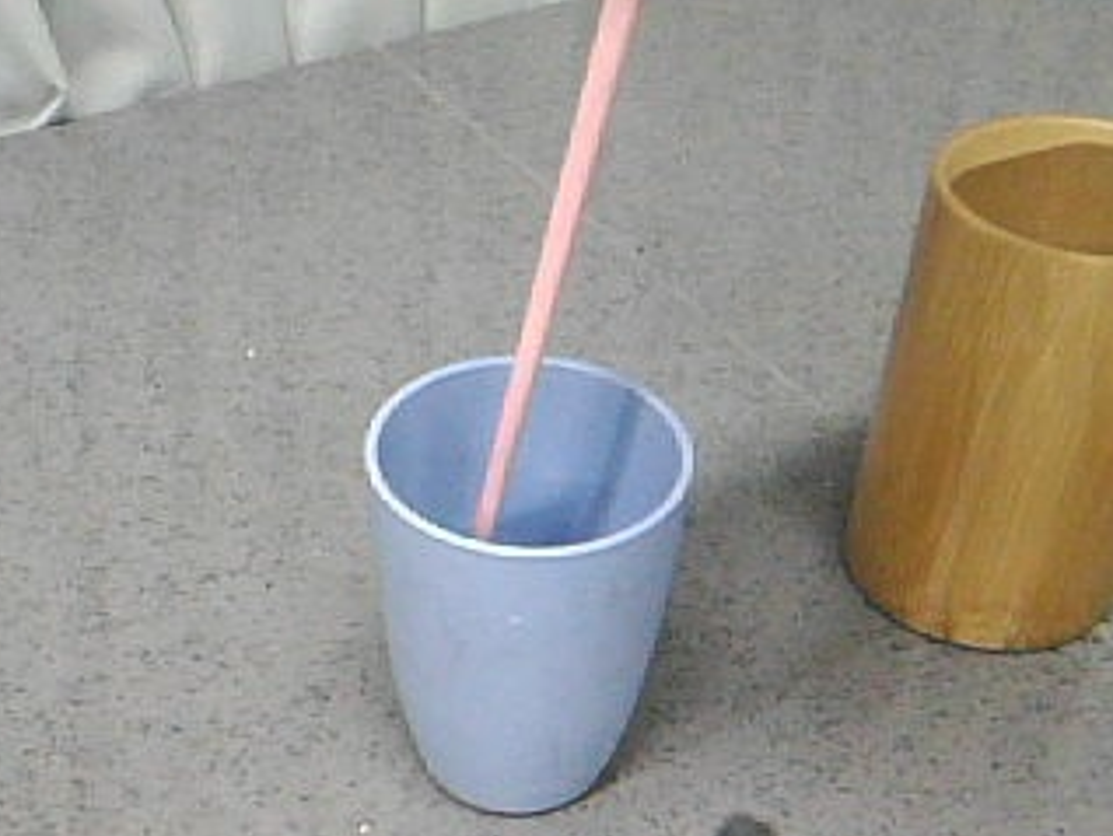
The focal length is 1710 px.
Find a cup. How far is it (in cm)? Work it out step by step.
Position in the image: (526, 603)
Endpoints: (383, 587), (670, 587)
Size in the image = 670 - 383 = 287 px
Real size ≈ 6.8 cm
Distance = focal length × real size / size in the image = 1710 × 6.8 / 287 = 40.5 cm
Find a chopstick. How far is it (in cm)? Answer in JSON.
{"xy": [572, 201], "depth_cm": 35.1}
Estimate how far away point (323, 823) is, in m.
0.46
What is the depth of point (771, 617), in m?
0.52
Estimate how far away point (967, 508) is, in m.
0.48
